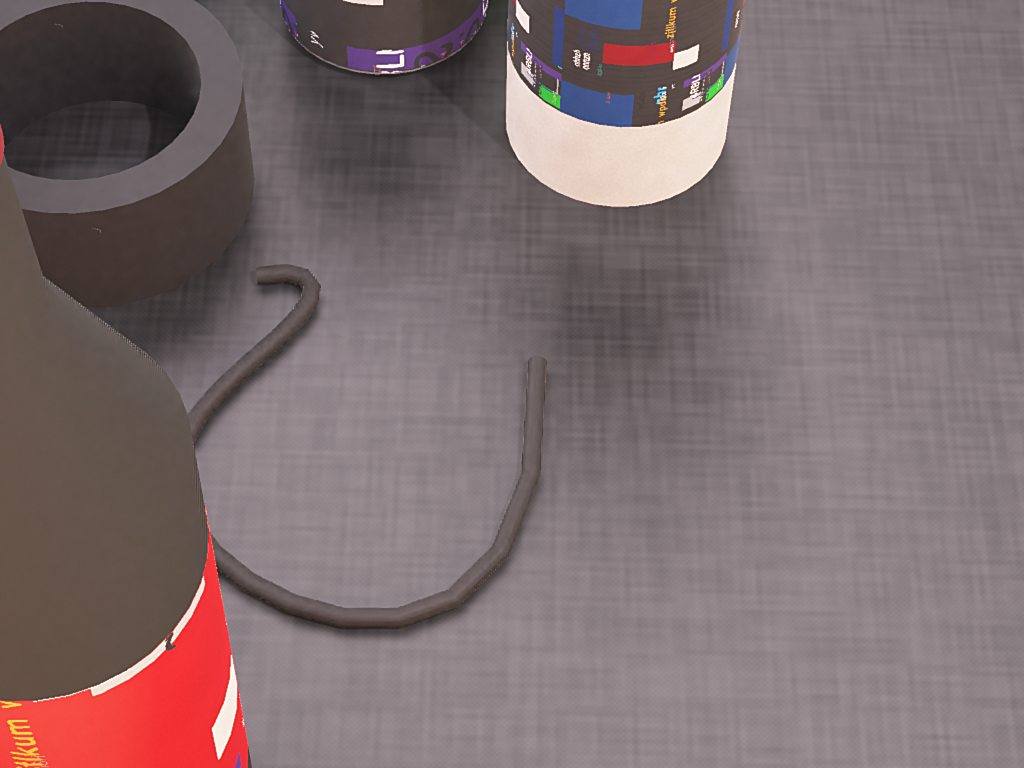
> Please report the distance between the lens and pixel (x=718, y=711). (Unit: millimeters) No need to be exact.
The camera is 647 mm from pixel (x=718, y=711).
> Camera distance of pixel (x=256, y=757)? (Unit: millimeters) No need to be exact.
Pixel (x=256, y=757) sits about 637 mm away.
> how far away is pixel (x=685, y=62) from pixel (x=902, y=418)
(Unit: millimeters) No need to be exact.
130 mm
> In this picture, how far from the camera is pixel (x=242, y=388)? (Unit: millimeters) No need to be exact.
Close to 709 mm.
> What depth would a depth sensor at the camera report for pixel (x=604, y=191)? (Unit: millimeters) No need to be exact.
Somewhere near 748 mm.
